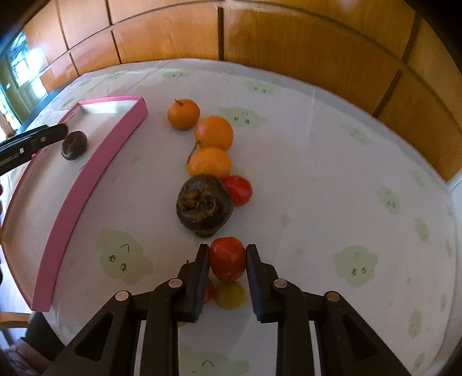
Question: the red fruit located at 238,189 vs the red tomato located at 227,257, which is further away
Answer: red fruit

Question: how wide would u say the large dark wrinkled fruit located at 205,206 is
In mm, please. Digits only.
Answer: 47

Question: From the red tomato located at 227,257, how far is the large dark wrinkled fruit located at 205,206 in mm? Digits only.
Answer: 44

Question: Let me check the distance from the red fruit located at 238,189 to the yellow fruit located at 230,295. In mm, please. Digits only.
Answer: 86

